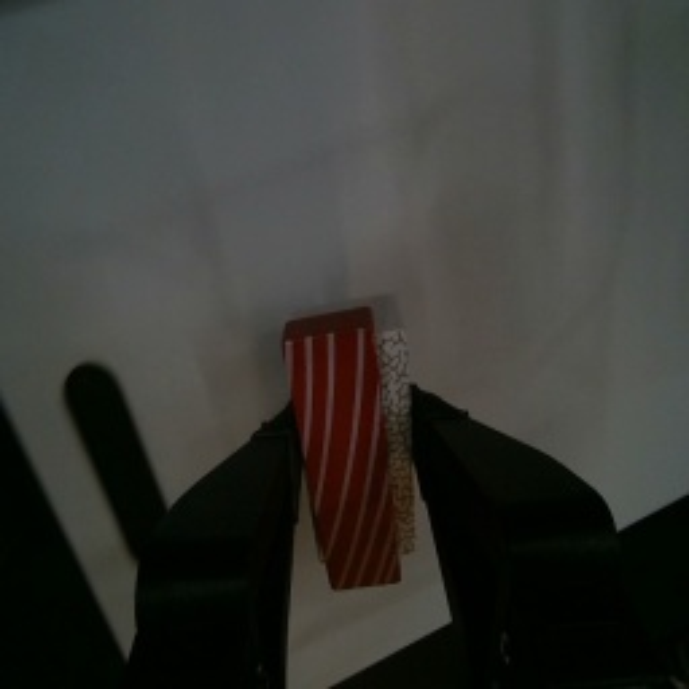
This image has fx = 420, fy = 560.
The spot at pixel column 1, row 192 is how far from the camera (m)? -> about 0.125 m
